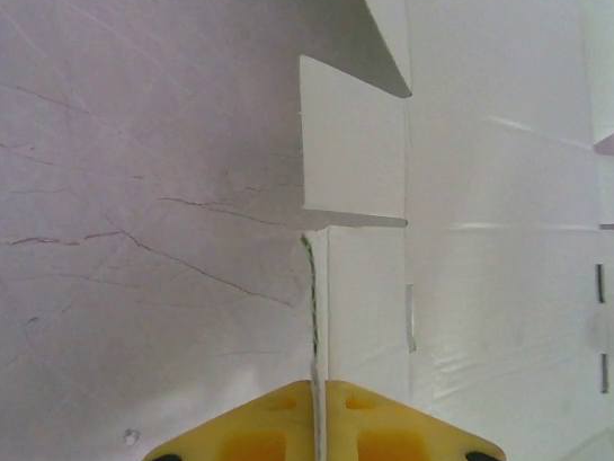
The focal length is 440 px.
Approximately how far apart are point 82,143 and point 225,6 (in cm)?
6.7

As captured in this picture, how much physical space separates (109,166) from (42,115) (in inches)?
0.87

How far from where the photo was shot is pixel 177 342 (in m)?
0.137

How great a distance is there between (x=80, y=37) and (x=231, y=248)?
7.7 centimetres

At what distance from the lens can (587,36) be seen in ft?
0.728

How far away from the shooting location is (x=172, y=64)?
0.143 metres

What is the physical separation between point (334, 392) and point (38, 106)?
0.113m

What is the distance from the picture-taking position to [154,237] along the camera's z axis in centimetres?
13.7

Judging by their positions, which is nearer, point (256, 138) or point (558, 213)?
point (256, 138)

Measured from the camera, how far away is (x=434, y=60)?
17.7 centimetres

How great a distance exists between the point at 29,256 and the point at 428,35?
161 millimetres

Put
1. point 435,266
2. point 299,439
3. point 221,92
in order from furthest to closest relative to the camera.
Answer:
point 435,266
point 221,92
point 299,439

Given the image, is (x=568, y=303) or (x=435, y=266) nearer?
(x=435, y=266)

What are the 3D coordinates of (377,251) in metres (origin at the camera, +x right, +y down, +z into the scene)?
(0.025, 0.008, 0.155)

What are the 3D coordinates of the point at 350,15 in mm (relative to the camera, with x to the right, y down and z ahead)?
(17, -83, 171)

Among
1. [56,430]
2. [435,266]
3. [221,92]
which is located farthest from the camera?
[435,266]

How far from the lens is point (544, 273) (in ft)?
0.648

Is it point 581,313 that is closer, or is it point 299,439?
point 299,439

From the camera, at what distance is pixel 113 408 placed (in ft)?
0.420

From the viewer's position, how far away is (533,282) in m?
0.194

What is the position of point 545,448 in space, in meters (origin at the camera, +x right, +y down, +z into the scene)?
(0.107, 0.098, 0.193)

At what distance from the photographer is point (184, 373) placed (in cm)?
13.7

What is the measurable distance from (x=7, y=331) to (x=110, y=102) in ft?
0.234
